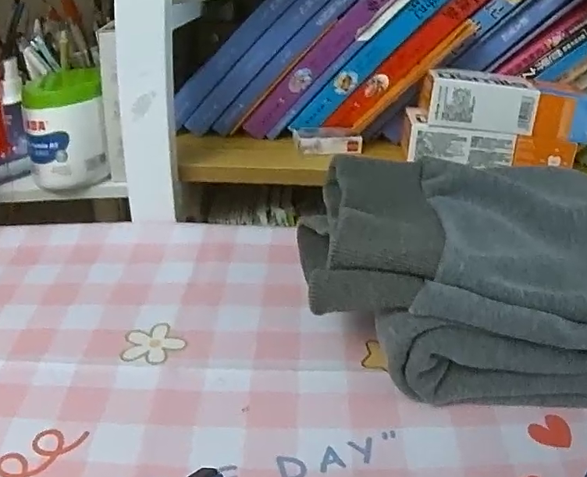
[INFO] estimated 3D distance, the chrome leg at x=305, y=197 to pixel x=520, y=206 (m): Not found
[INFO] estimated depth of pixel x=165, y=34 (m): 0.398
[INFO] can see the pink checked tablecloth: Yes
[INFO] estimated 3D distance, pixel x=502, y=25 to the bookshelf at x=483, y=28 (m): 0.018
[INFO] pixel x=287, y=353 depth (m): 0.327
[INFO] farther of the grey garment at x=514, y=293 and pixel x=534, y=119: pixel x=534, y=119
